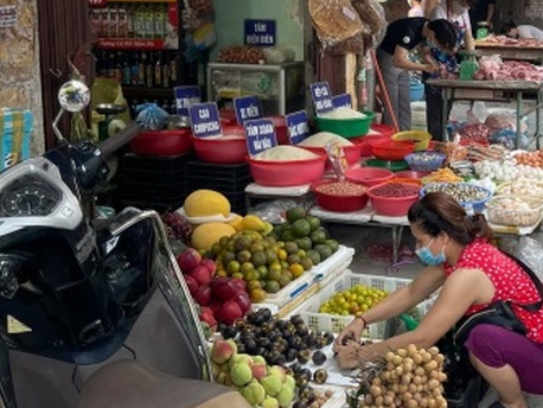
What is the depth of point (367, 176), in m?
7.20
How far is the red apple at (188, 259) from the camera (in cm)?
494.1
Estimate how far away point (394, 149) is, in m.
7.72
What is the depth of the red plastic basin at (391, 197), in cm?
652.0
